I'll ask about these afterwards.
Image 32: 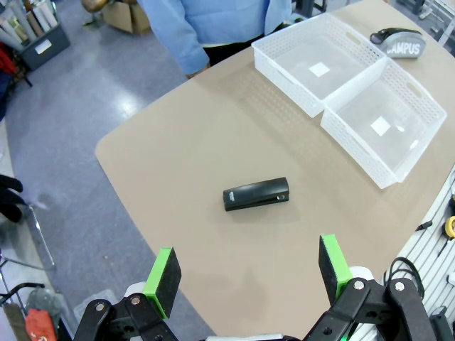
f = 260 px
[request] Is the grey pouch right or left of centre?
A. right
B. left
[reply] A. right
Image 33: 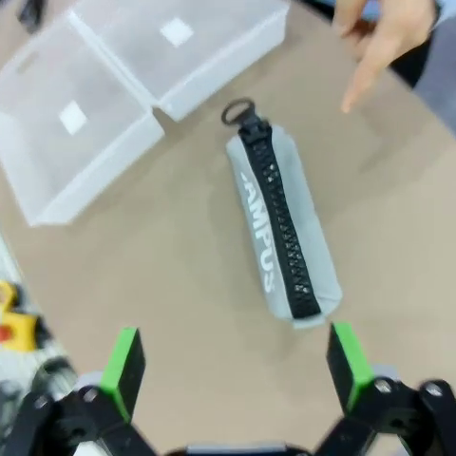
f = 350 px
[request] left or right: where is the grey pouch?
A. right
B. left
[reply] A. right
